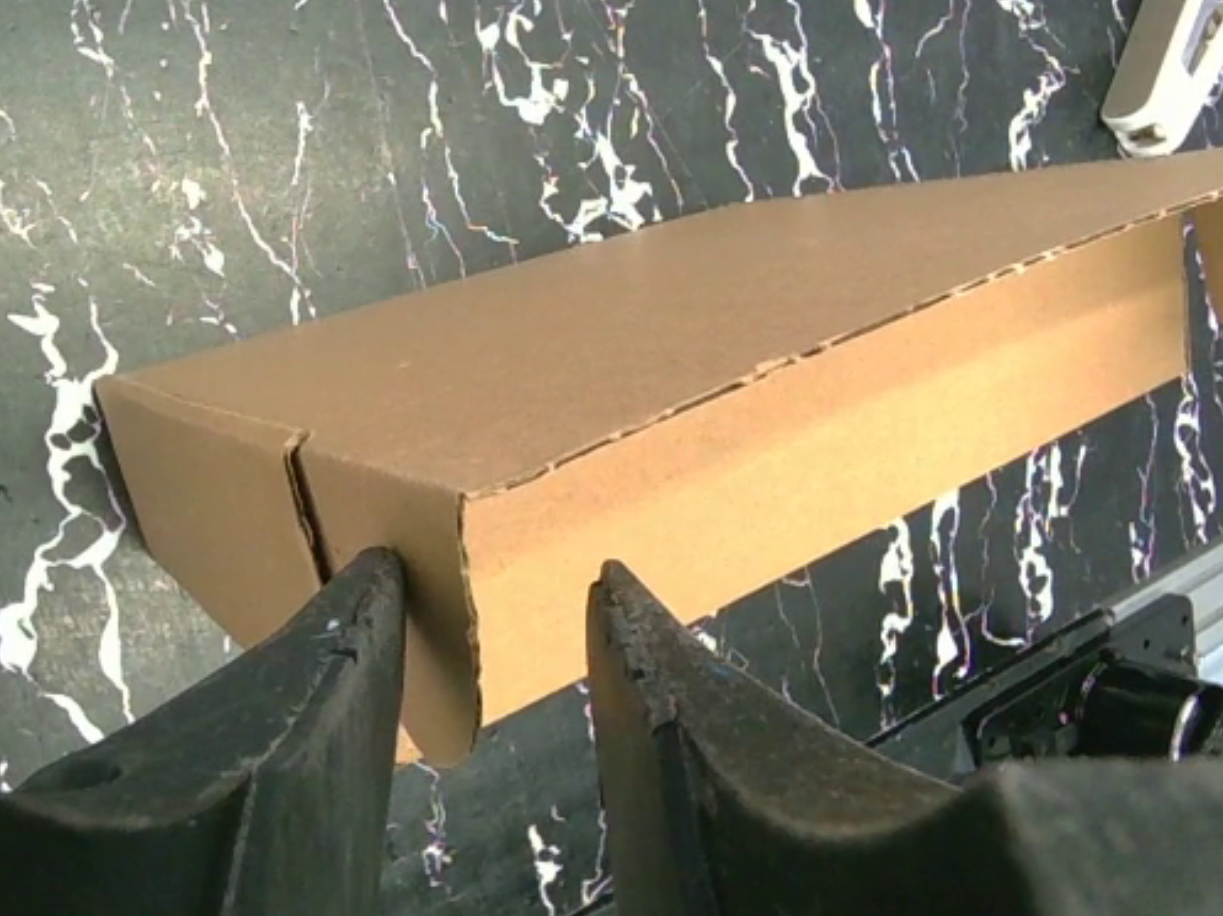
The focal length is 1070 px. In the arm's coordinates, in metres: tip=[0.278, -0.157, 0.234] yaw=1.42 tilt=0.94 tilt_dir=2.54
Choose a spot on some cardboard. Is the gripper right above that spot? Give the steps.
Cardboard: pixel (719, 368)
Spot straight below the gripper: (490, 555)
Error right in the image ≈ 0.055 m
Error up in the image ≈ 0.026 m
Image right, in the arm's axes = (cos(yaw), sin(yaw)) = (cos(1.42), sin(1.42)) = (0.150, 0.989)
Image up, in the arm's axes = (-sin(yaw), cos(yaw)) = (-0.989, 0.150)
Move = error right × image right + error up × image up = 0.055 × (0.150, 0.989) + 0.026 × (-0.989, 0.150) = (-0.017, 0.058) m
New position = tip + move = (0.278, -0.157) + (-0.017, 0.058) = (0.261, -0.099) m
Length of the move = √((-0.017)² + 0.058²) = 0.060 m
Lined up (within 0.02 m)? 0.060 ≥ 0.02, so no
